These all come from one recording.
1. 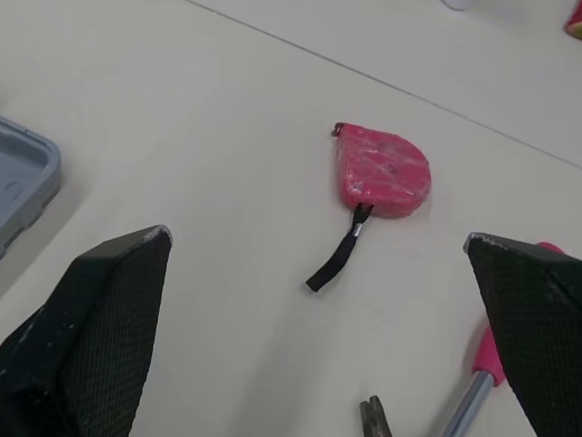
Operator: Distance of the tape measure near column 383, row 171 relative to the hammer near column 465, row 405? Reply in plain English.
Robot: Taking depth into account, the hammer near column 465, row 405 and the tape measure near column 383, row 171 are 13.1 centimeters apart.
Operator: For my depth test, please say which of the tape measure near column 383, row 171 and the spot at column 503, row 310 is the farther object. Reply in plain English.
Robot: Of the tape measure near column 383, row 171 and the spot at column 503, row 310, the more remote from the camera is the tape measure near column 383, row 171.
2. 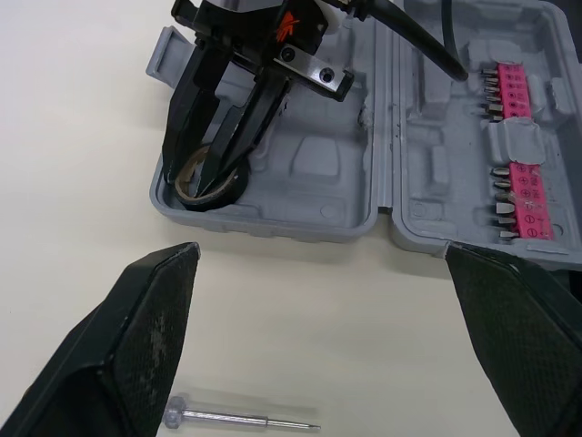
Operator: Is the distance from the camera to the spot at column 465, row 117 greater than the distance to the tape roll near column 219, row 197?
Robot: yes
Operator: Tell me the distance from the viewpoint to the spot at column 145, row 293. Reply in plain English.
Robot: The scene depth at the spot at column 145, row 293 is 6.6 centimeters.
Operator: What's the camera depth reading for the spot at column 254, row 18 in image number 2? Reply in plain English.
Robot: The estimated depth of the spot at column 254, row 18 in image number 2 from the camera is 14.8 centimeters.
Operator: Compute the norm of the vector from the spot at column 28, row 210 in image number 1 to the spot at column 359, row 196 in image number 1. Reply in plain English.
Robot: As the crow flies, the spot at column 28, row 210 in image number 1 to the spot at column 359, row 196 in image number 1 is 16.8 centimeters.
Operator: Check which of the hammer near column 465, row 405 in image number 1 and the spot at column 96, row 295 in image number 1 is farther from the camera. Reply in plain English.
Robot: Out of the hammer near column 465, row 405 in image number 1 and the spot at column 96, row 295 in image number 1, the one further from the camera is the hammer near column 465, row 405 in image number 1.
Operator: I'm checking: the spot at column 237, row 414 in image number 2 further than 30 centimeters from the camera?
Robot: no
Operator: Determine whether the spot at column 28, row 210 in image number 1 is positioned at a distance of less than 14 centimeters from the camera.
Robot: no
